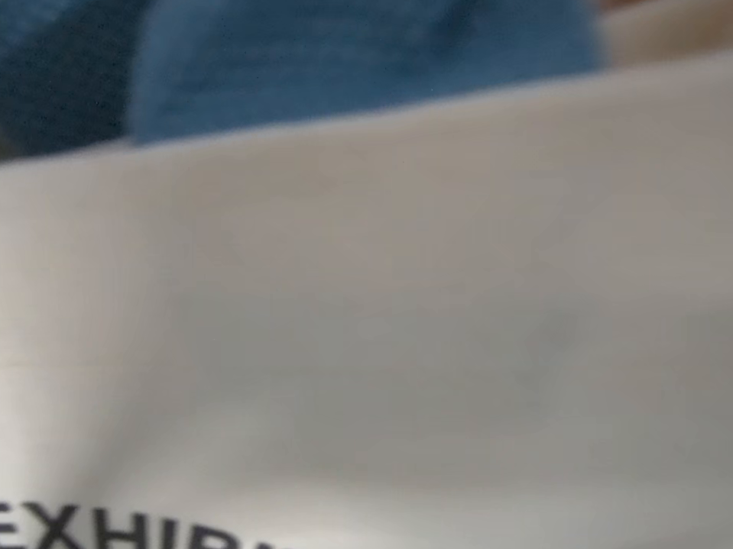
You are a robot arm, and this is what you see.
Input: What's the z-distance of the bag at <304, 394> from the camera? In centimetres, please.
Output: 8 cm
